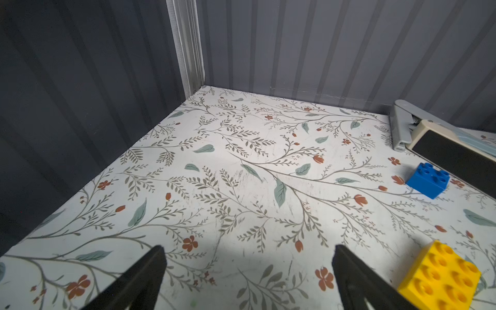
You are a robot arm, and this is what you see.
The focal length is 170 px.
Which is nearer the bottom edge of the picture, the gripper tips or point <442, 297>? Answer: Point <442, 297>
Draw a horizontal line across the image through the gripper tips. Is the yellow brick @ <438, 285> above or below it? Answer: Below
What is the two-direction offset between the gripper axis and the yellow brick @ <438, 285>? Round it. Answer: Right 15 cm / down 6 cm
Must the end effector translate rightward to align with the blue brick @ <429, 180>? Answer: Yes
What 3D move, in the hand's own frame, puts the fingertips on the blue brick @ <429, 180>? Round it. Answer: Right 23 cm / down 4 cm / forward 12 cm
